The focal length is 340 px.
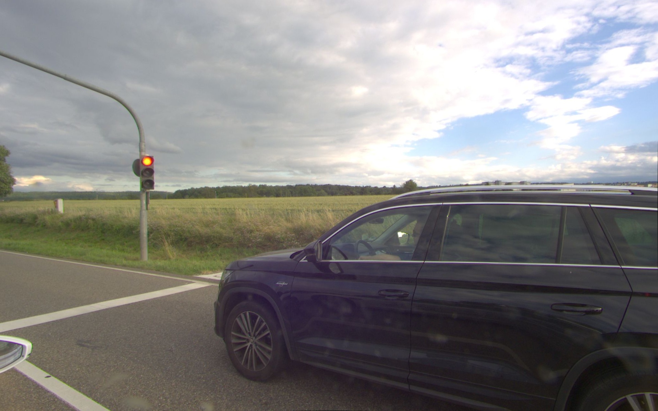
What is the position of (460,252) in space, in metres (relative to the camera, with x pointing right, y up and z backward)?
(0.93, -0.28, -2.39)

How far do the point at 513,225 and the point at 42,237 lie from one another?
2834 cm

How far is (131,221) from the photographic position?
18.1m

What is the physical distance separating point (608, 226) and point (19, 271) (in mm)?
12151

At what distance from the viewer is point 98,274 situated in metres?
8.55

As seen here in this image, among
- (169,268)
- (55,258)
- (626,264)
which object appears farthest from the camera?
(55,258)

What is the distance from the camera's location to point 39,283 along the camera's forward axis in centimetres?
745

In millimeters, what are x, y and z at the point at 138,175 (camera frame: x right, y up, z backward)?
(-6514, 1193, -11458)

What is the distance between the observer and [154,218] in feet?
57.1

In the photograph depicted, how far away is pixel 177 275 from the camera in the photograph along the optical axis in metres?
8.34

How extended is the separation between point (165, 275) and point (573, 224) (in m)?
8.58

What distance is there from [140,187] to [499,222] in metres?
11.8

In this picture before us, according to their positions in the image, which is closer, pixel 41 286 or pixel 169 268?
pixel 41 286

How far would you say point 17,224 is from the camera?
27.4 m

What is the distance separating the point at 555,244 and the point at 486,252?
44 cm

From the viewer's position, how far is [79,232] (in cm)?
2073

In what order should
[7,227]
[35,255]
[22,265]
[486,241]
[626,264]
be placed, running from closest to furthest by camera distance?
[626,264], [486,241], [22,265], [35,255], [7,227]

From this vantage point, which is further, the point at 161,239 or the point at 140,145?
the point at 161,239

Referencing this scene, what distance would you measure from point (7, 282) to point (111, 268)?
214 centimetres

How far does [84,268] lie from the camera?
939cm

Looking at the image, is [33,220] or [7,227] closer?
[33,220]

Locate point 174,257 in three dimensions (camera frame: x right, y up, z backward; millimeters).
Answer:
(-5659, -1597, -12310)

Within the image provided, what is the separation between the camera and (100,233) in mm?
19726
